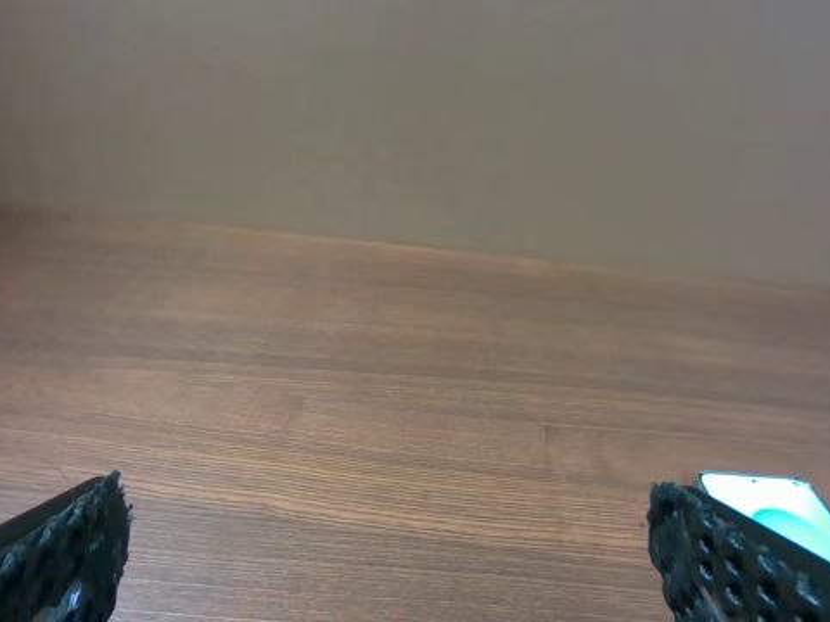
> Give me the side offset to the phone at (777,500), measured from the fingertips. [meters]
0.223 m to the right
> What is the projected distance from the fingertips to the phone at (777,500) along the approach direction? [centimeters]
roughly 17.6 cm
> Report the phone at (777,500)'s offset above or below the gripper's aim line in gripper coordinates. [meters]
0.172 m down
